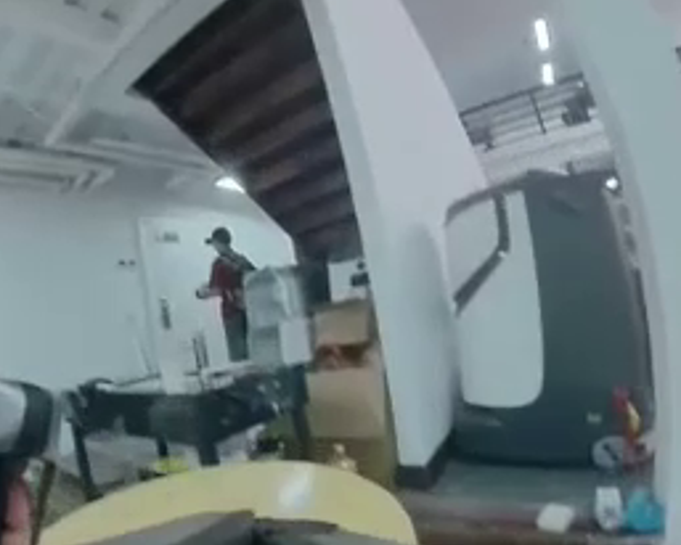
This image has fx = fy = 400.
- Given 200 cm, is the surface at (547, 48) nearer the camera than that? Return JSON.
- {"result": false}
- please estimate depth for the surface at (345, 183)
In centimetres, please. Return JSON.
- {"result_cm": 308.2}
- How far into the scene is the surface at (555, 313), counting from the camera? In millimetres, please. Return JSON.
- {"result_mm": 1379}
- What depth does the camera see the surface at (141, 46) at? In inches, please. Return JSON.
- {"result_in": 76.1}
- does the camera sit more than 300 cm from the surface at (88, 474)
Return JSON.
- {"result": false}
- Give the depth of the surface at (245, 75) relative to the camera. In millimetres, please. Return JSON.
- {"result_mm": 2409}
